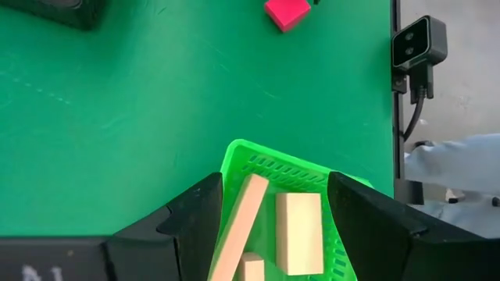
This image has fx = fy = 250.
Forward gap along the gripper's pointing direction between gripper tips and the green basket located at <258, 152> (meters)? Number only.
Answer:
0.058
